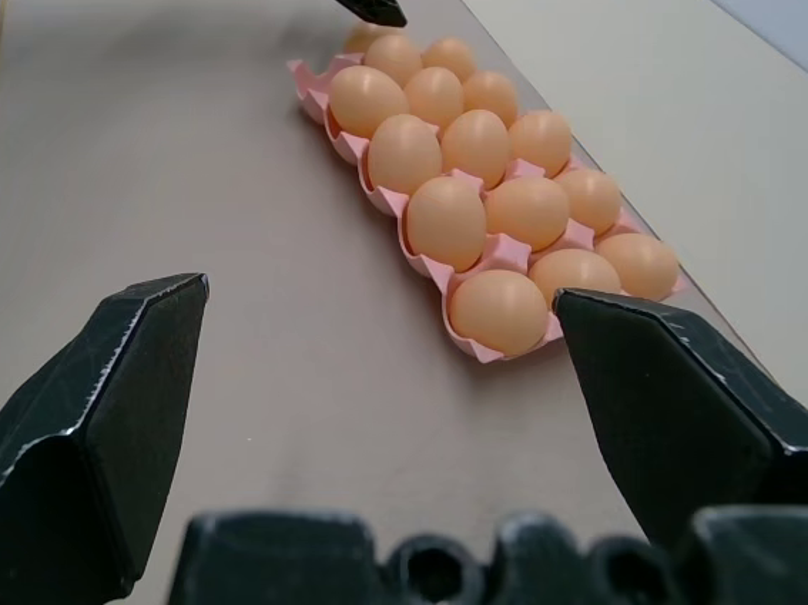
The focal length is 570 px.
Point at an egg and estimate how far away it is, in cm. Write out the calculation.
Pixel: (445, 214)
Edge pixels: (408, 203), (485, 236)
Size in pixels = √((485 - 408)² + (236 - 203)²) = 84 px
Actual size ≈ 4.0 cm
Depth = focal length × actual size / size in pixels = 570 × 4.0 / 84 = 27.1 cm
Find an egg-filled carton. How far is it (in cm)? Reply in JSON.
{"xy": [505, 252], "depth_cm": 27.1}
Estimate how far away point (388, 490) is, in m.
0.212
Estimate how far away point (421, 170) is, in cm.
28.9
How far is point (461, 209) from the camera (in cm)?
26.7
